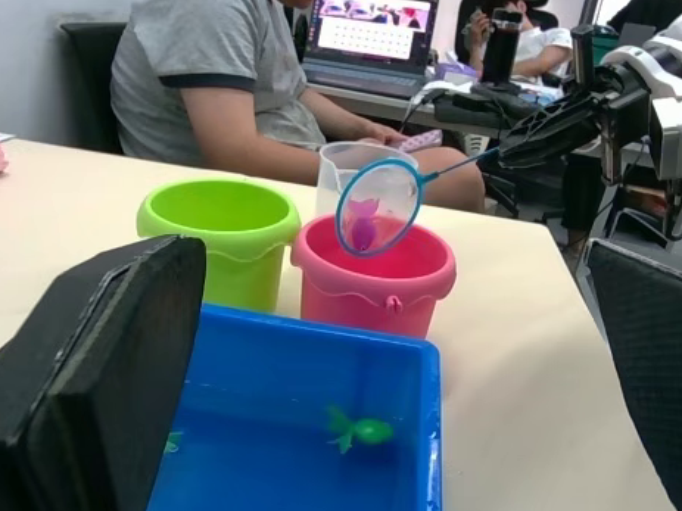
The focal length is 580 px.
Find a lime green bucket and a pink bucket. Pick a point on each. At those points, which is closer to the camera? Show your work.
Lime green bucket: pixel (220, 217), depth ≈ 48.6 cm
Pink bucket: pixel (389, 290), depth ≈ 38.0 cm
Comparison: 38.0 < 48.6
Closer: pink bucket
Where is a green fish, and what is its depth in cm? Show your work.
Location: (370, 430)
Edge pixels: (330, 430), (390, 425)
Size in pixels = √((390 - 330)² + (430 - 425)²) = 60 px
True size ≈ 3.5 cm
Distance = focal length × true size / size in pixels = 580 × 3.5 / 60 = 33.8 cm
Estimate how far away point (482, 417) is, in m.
0.392
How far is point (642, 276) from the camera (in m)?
0.083
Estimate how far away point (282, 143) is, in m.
1.078
